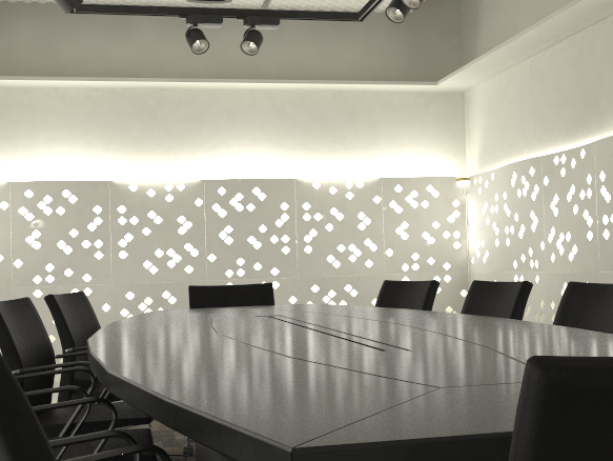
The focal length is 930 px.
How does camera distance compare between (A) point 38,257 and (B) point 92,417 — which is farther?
(A) point 38,257

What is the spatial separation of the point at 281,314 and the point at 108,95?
3.10 m

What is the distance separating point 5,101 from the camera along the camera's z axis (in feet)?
19.5

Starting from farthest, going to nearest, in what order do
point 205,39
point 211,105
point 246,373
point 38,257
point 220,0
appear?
point 211,105, point 38,257, point 220,0, point 205,39, point 246,373

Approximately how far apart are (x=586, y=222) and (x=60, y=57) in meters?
3.45

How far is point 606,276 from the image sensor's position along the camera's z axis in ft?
15.0

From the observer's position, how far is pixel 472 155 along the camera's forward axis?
21.1ft

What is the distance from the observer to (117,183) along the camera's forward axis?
19.5 ft

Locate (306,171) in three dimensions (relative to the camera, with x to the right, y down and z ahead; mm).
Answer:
(1, -402, 6315)

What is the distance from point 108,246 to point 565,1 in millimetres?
3093

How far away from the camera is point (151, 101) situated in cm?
613

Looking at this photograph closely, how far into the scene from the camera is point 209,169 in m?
6.19

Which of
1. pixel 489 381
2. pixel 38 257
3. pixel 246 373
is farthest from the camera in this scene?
pixel 38 257

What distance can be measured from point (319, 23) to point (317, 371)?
5.09 m

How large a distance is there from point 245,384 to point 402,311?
6.72 feet

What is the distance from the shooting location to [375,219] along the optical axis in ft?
20.5

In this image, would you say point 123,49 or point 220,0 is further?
point 123,49

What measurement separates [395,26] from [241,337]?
451 centimetres

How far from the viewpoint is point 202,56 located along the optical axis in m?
6.21

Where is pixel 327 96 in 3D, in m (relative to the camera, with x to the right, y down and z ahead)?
(0.14, -0.91, 6.37)

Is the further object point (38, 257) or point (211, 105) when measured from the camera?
point (211, 105)

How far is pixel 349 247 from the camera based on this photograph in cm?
635

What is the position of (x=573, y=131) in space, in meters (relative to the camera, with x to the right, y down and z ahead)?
(1.44, -0.54, 4.99)
